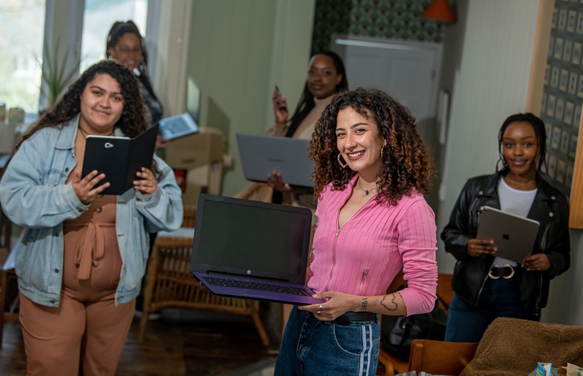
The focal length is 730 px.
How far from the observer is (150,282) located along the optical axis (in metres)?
4.29

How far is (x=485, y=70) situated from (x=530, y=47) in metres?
0.72

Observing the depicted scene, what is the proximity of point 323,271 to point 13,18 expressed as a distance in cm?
453

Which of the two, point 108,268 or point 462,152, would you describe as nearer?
point 108,268

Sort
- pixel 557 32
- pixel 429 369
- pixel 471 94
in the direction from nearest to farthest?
pixel 429 369
pixel 557 32
pixel 471 94

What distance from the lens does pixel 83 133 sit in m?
2.72

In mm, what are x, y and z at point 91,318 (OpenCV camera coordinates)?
(-727, 474, 2641)

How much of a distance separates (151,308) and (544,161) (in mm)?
2394

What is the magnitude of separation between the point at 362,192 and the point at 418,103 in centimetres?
493

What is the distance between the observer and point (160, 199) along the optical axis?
9.03 feet

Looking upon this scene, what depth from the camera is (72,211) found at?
2.50m

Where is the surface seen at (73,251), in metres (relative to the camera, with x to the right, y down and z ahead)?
(-0.78, 0.23, 2.60)

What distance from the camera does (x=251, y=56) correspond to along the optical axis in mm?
5926

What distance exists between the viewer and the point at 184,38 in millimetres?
5672

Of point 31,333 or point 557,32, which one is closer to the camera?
point 31,333

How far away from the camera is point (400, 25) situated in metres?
6.71

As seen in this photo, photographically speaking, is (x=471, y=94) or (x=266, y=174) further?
(x=471, y=94)

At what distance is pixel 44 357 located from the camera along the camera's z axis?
2531 millimetres

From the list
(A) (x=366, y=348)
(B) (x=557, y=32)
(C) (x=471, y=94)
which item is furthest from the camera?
(C) (x=471, y=94)

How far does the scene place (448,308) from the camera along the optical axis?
3.64 metres

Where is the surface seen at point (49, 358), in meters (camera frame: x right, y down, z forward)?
(-0.84, 0.59, 2.53)

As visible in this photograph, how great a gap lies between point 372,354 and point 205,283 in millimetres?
498

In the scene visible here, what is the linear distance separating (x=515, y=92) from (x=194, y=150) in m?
2.38
